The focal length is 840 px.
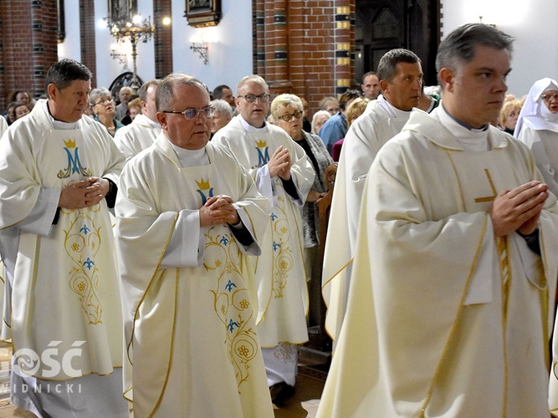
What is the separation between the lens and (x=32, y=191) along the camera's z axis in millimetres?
4625

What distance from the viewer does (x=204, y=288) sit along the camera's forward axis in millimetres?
3859

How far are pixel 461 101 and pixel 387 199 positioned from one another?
1.43 ft

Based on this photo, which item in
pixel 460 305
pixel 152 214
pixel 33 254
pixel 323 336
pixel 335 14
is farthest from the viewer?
pixel 335 14

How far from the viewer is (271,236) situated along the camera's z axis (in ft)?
18.0

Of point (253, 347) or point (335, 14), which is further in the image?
point (335, 14)

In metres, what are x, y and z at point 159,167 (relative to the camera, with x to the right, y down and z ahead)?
(-0.55, -0.19, 3.87)

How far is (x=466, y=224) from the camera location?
287 cm

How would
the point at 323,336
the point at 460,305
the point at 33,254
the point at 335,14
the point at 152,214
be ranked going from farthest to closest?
the point at 335,14 → the point at 323,336 → the point at 33,254 → the point at 152,214 → the point at 460,305

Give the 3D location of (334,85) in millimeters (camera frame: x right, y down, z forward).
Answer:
(683, -1527, 10409)

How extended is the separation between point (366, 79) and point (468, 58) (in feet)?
20.9

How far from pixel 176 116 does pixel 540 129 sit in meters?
3.86

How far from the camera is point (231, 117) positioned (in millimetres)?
7229

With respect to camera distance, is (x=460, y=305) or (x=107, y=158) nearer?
(x=460, y=305)

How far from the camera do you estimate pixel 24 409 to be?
5.19 m

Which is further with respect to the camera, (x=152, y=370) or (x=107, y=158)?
(x=107, y=158)

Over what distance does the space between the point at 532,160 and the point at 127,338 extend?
2.07 meters

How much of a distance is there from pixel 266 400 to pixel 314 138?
2.77 m

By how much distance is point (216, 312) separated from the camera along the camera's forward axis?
3889 millimetres

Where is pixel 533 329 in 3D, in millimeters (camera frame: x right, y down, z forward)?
(908, 432, 3013)

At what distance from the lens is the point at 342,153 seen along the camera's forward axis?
17.0 ft

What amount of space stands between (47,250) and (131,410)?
1.19 m

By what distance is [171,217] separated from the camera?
12.4 ft
